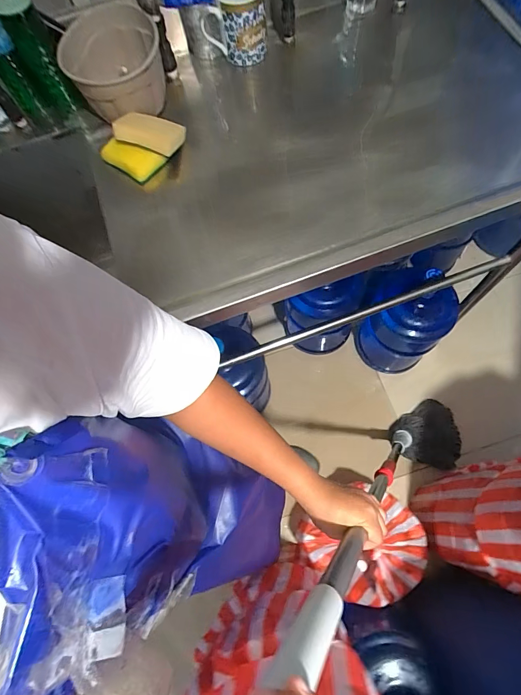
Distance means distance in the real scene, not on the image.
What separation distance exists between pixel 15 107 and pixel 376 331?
1.04m

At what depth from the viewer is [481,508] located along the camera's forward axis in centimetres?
79.9

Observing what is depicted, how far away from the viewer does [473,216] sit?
0.58 metres

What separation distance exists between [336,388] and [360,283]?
43.8 cm

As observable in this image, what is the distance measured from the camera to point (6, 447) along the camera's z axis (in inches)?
7.46

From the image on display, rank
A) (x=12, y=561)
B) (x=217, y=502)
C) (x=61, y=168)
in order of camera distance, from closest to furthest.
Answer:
(x=12, y=561)
(x=217, y=502)
(x=61, y=168)

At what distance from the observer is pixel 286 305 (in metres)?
1.31

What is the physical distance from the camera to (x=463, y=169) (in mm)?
647

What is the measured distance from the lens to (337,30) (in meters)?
0.80

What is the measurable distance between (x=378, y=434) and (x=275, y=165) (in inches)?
39.61

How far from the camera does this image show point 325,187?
631mm

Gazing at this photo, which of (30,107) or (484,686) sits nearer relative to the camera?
(484,686)

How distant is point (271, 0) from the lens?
76.6cm

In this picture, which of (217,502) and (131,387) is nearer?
(131,387)

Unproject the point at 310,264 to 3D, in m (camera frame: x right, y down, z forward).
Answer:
(0.080, -0.130, 0.570)

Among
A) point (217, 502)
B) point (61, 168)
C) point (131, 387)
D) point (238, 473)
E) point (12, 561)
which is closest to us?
point (12, 561)

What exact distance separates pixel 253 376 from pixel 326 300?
33.2cm

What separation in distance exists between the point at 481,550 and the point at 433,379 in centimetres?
71.7

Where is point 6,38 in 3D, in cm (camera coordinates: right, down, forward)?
(-44.0, -53.5, 67.0)

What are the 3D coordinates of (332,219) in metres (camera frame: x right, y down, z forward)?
(0.122, -0.211, 0.603)

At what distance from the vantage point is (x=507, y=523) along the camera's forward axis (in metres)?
0.71

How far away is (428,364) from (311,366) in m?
0.47

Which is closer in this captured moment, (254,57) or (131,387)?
(131,387)
